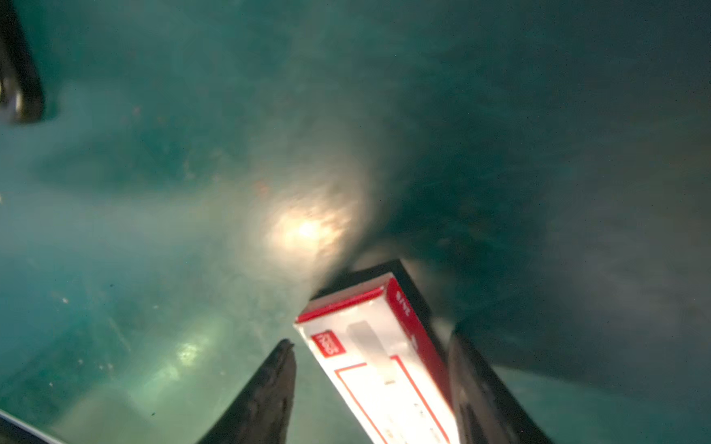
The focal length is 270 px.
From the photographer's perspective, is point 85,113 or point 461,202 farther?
point 85,113

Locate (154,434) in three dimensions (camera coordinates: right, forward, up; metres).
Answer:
(-0.143, 0.217, -0.142)

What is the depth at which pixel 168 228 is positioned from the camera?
11.9 centimetres

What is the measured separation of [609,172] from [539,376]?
6.4 centimetres

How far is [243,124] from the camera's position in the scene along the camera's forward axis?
0.283ft

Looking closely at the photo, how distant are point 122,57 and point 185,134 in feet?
0.100

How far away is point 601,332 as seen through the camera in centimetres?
7.7

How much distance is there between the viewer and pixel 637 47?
49 millimetres

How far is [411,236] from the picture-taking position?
8.3 centimetres

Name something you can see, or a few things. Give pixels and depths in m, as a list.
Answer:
- white-and-red staple box (379, 364): 0.095 m

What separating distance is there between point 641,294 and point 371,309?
0.071 m

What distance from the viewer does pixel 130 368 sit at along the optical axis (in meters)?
0.185

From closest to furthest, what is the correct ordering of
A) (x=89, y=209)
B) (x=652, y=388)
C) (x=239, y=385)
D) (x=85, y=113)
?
(x=652, y=388)
(x=85, y=113)
(x=89, y=209)
(x=239, y=385)

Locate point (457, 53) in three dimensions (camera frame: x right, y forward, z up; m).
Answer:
(0.024, 0.060, 0.037)

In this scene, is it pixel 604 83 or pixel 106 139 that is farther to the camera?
pixel 106 139

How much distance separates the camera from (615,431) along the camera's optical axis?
8.9 cm

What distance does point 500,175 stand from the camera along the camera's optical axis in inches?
2.68

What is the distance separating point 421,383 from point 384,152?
2.84 inches
